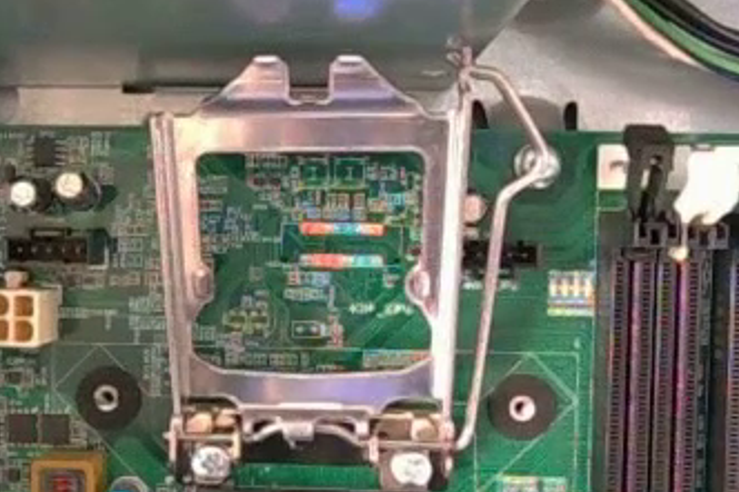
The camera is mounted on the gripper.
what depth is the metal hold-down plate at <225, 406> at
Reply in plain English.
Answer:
The metal hold-down plate at <225, 406> appears at a camera distance of 15.7 cm.
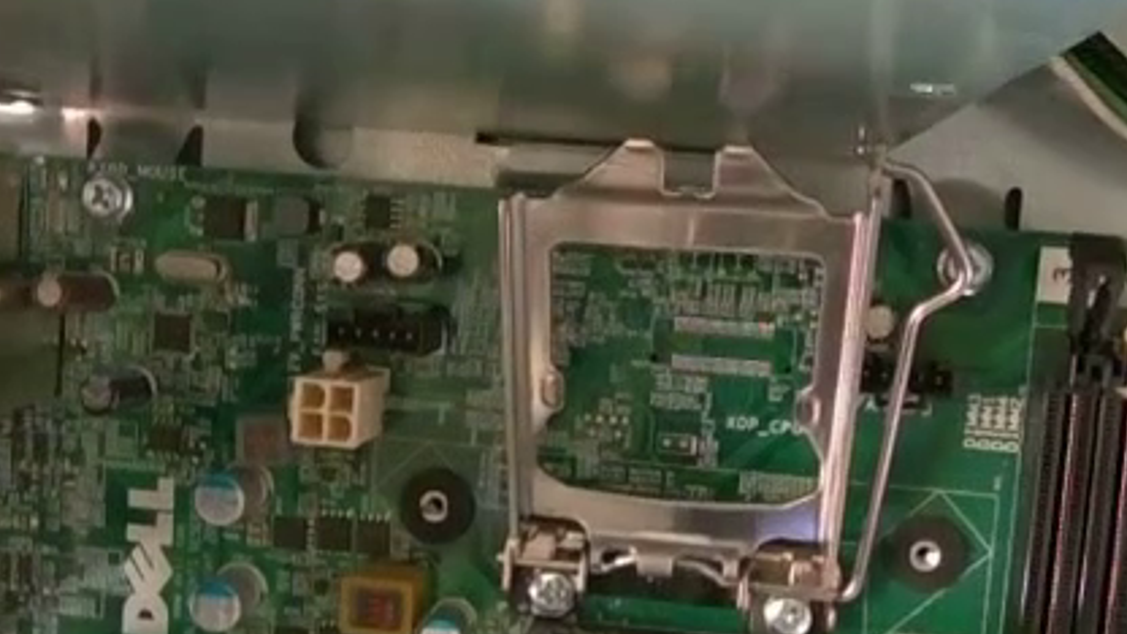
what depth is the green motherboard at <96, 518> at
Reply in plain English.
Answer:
The green motherboard at <96, 518> appears at a camera distance of 17.3 cm.
